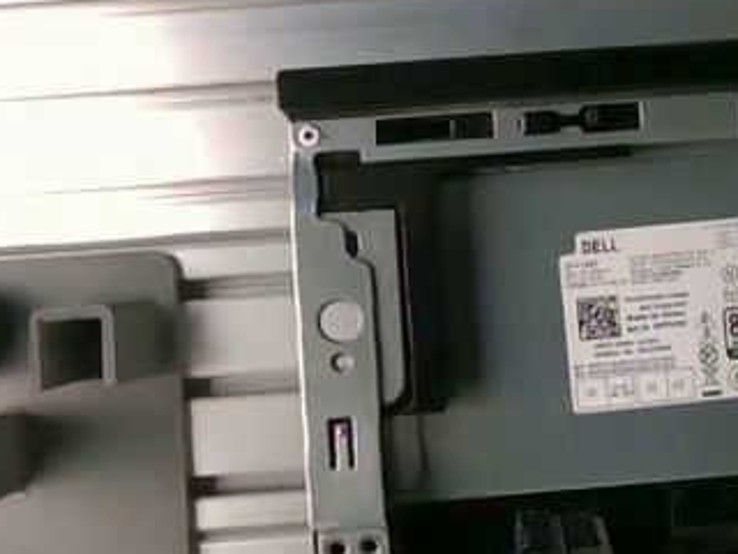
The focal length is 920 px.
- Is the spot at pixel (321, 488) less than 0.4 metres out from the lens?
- yes
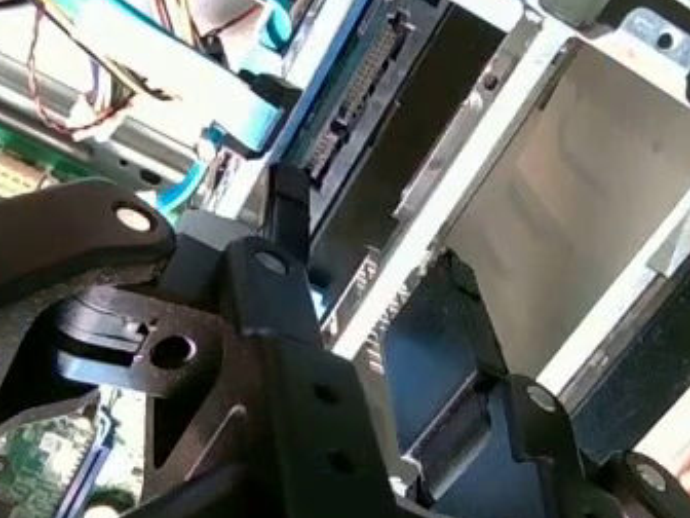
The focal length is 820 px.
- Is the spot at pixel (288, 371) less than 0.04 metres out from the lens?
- no
